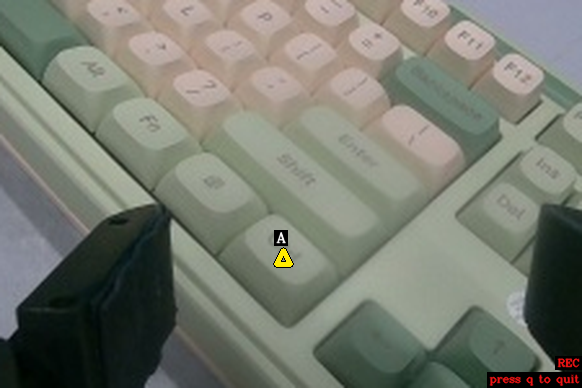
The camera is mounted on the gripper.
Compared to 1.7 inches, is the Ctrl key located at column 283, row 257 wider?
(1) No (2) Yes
1
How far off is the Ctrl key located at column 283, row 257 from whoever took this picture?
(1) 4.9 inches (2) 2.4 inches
1
